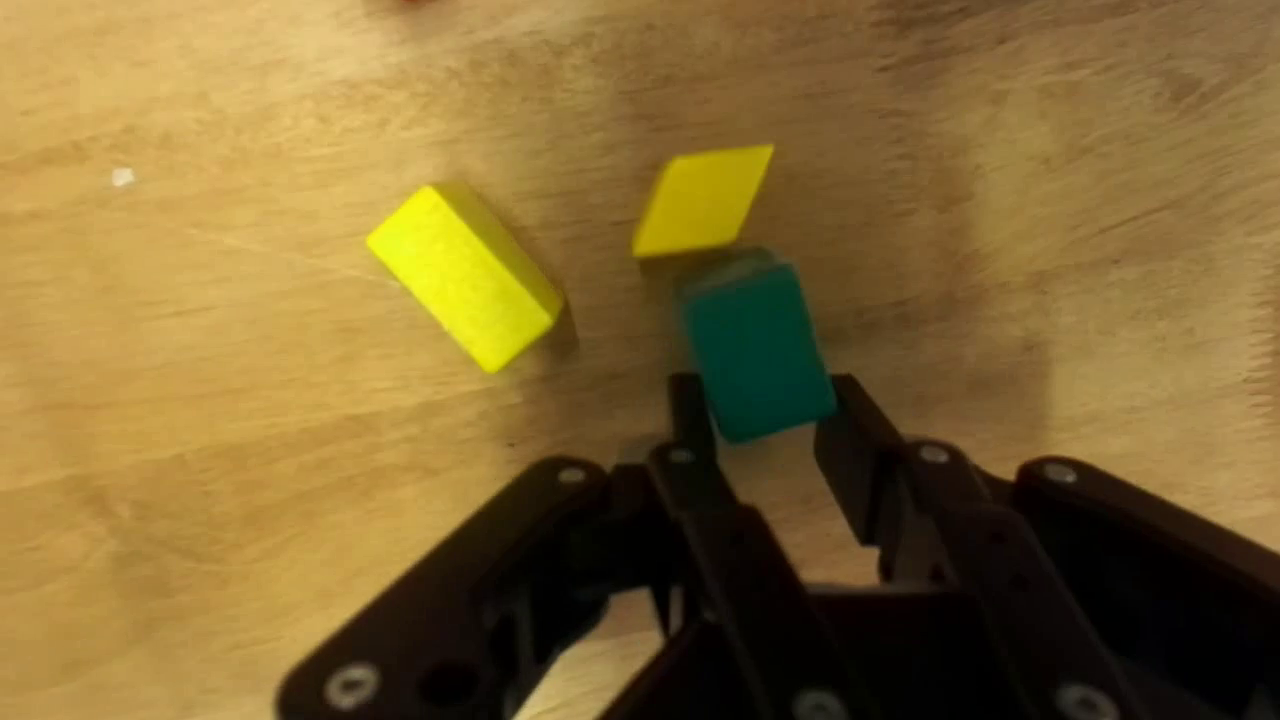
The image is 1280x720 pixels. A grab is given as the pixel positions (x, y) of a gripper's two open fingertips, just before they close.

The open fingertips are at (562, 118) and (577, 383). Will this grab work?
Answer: No

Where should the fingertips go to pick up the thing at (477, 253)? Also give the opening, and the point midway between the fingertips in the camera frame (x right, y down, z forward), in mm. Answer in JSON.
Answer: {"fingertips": [[420, 323], [552, 206]], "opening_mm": 41, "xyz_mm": [-36, -22, 166]}

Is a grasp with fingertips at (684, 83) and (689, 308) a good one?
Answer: Yes

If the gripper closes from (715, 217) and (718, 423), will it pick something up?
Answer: No

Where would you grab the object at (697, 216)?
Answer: [[689, 99], [703, 293]]

